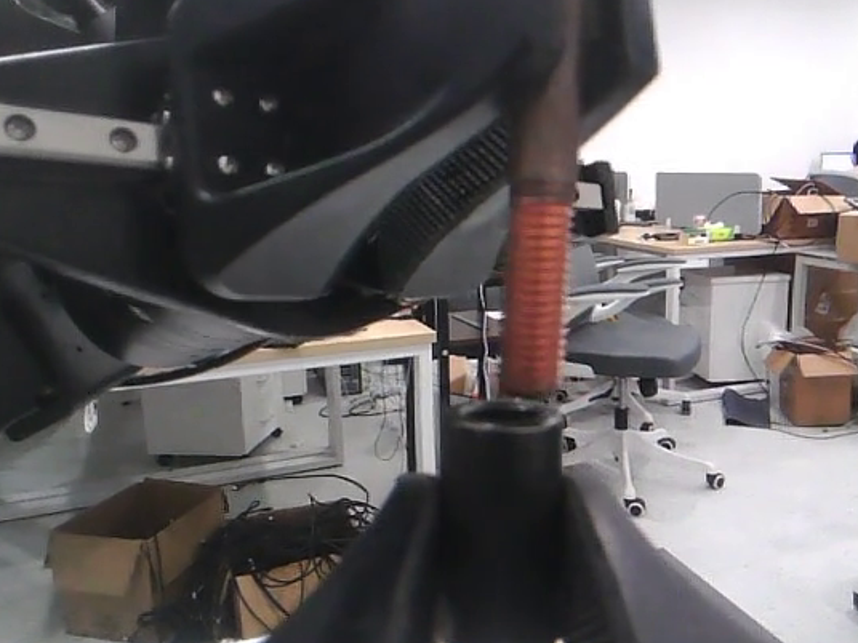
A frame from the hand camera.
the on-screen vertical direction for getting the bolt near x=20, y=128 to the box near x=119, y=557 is down
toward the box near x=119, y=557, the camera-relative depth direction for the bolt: farther
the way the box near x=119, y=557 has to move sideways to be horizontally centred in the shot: right.
